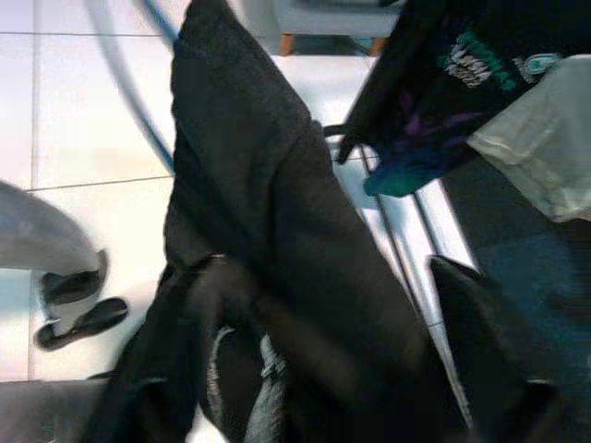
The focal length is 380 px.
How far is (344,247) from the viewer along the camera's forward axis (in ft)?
0.343

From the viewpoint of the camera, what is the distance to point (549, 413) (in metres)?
0.066

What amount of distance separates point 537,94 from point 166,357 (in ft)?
2.323

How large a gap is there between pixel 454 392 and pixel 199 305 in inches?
2.75

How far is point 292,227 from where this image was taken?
0.104 meters

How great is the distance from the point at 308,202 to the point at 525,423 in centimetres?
6.7

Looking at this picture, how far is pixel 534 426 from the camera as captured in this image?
0.220ft

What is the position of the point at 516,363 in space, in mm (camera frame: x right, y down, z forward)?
(41, 28, 70)

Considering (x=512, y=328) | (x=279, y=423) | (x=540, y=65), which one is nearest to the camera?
(x=512, y=328)

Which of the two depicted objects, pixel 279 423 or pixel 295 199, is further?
pixel 279 423

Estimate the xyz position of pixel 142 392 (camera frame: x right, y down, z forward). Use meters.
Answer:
(-0.027, 0.031, 0.066)

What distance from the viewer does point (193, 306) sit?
3.33 inches

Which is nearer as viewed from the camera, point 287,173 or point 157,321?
point 157,321

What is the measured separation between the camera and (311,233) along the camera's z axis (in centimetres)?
10.3

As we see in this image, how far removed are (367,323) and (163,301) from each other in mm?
55

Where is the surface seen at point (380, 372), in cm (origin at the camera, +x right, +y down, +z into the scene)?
(2.5, 4.5, 10.7)

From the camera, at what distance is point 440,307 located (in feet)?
0.323

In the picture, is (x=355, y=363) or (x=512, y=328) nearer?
(x=512, y=328)

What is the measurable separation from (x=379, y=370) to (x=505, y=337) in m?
0.042

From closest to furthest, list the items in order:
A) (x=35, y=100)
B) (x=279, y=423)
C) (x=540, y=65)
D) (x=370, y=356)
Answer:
(x=370, y=356)
(x=279, y=423)
(x=540, y=65)
(x=35, y=100)

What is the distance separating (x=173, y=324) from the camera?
0.078m

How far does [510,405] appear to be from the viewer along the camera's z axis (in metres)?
0.070
